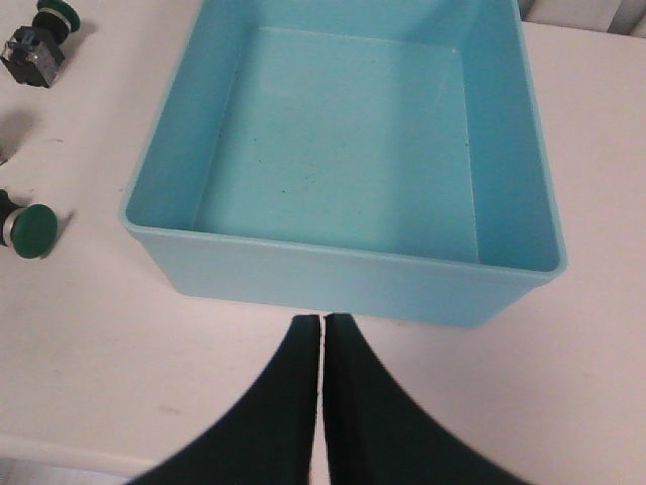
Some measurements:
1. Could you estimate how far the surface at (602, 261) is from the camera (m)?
Around 0.383 m
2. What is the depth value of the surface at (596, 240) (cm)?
Around 39.2 cm
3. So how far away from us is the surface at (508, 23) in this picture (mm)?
Around 374 mm
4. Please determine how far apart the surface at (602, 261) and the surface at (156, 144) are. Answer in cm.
Around 33.2 cm
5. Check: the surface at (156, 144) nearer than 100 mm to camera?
No
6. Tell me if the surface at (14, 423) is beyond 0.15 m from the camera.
Yes
